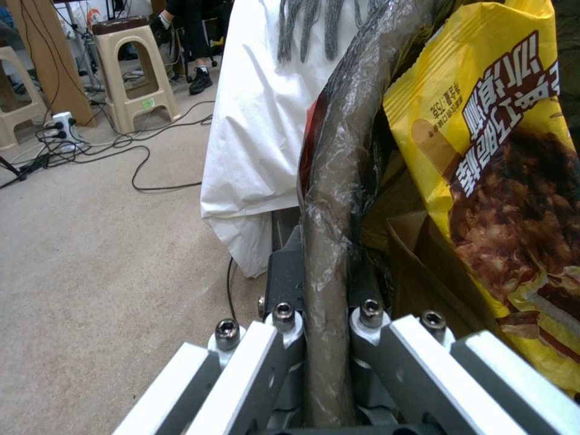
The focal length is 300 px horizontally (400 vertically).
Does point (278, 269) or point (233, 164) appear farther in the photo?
point (233, 164)

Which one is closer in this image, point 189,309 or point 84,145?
point 189,309

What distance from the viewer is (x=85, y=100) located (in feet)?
5.165

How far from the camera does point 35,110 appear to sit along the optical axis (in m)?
1.625

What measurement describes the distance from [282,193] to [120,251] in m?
0.591

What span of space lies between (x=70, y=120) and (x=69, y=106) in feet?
0.928

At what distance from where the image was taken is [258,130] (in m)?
0.405

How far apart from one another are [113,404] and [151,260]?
0.995ft

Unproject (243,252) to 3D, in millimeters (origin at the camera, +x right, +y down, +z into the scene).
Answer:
(-80, 42, 507)

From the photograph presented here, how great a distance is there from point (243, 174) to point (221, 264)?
311 mm

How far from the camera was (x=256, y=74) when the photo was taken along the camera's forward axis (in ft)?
1.361

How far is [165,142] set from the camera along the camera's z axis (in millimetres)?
1318

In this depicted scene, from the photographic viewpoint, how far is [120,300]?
0.660 meters

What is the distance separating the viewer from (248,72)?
0.417m

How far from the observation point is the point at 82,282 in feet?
2.377

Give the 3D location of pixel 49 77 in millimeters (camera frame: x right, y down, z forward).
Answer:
(-1279, -564, 1545)

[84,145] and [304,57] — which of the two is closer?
[304,57]
